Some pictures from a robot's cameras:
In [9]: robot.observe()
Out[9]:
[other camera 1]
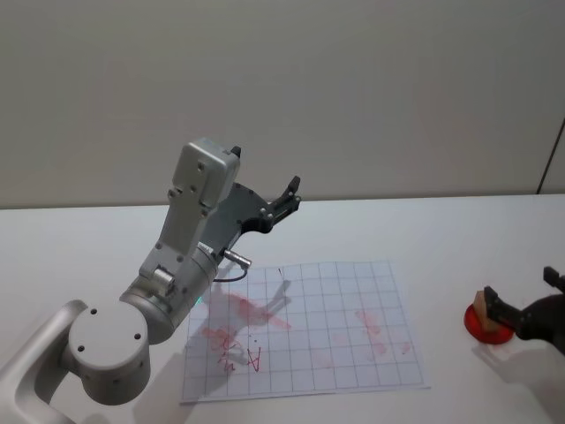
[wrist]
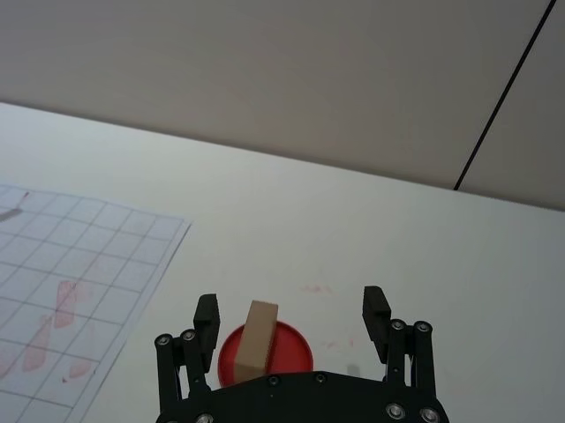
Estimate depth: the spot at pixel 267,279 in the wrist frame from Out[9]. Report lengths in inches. 12.1
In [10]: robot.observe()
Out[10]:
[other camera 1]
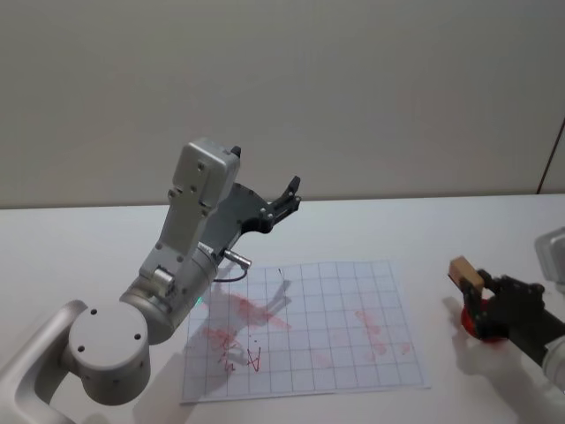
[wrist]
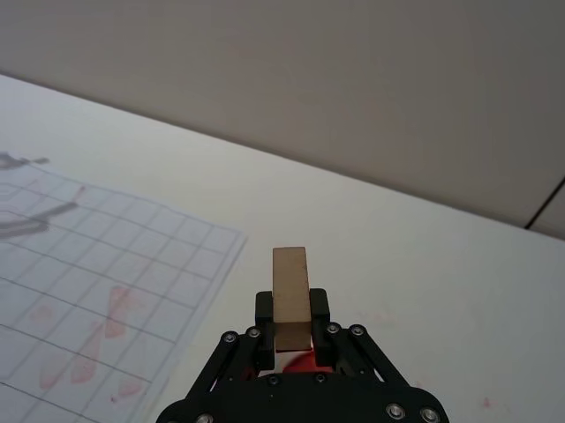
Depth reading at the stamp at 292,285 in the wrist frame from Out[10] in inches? 6.6
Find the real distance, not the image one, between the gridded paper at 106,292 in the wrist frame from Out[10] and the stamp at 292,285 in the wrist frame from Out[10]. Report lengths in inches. 7.1
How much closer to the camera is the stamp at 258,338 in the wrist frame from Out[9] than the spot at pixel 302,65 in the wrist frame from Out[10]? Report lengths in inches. 5.2
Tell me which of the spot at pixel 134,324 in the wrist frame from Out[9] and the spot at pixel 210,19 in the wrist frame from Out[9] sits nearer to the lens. spot at pixel 134,324 in the wrist frame from Out[9]
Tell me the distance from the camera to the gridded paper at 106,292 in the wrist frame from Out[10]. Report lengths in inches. 10.8
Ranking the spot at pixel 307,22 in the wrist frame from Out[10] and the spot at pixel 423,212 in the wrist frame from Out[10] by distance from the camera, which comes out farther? spot at pixel 423,212 in the wrist frame from Out[10]
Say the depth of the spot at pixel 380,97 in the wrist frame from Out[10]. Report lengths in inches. 13.2
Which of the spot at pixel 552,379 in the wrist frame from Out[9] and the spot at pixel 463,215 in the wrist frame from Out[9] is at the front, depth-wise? spot at pixel 552,379 in the wrist frame from Out[9]
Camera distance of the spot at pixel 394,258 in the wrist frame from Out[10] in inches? 12.8
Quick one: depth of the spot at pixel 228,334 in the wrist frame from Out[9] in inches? 10.5
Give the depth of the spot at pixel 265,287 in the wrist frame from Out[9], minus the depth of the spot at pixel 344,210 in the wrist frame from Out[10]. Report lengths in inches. -2.3
